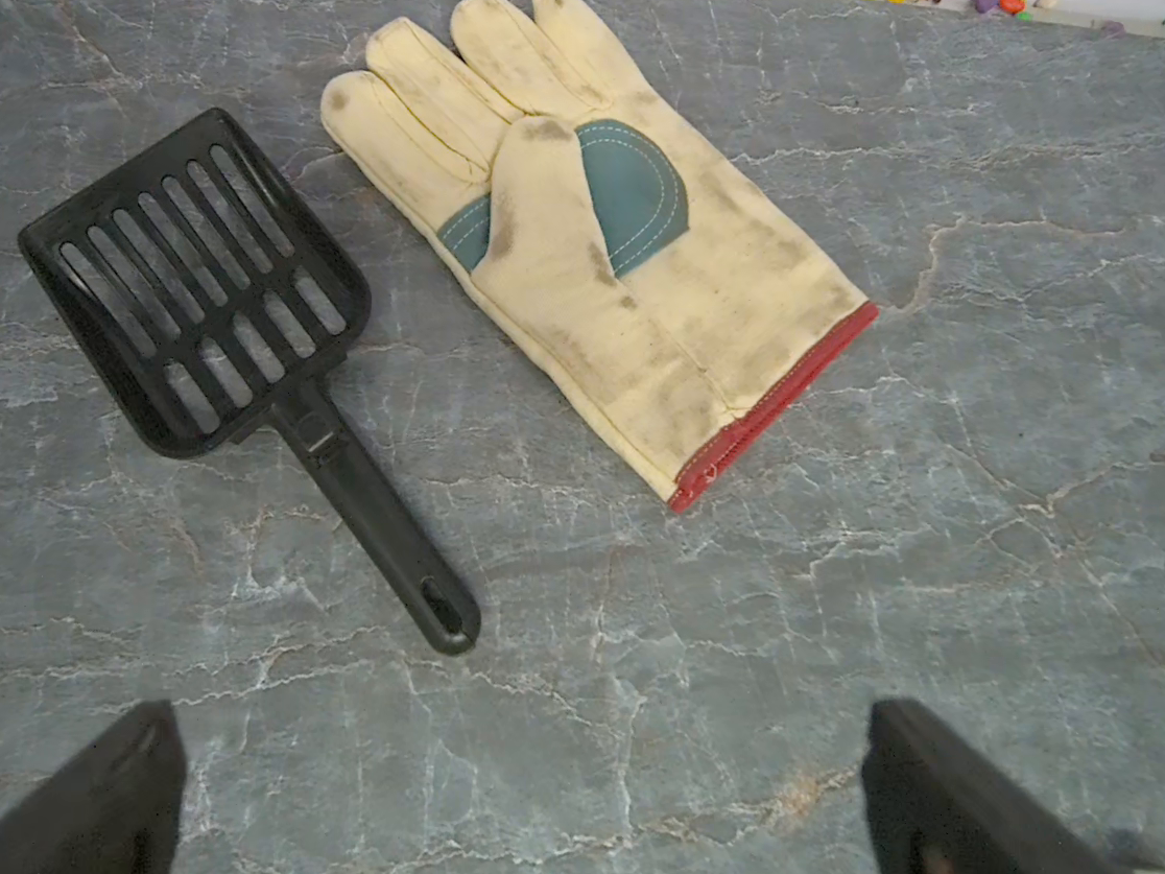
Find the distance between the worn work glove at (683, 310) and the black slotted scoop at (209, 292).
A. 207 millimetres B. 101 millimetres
A
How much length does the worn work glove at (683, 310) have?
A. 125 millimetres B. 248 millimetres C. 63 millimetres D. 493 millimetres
B
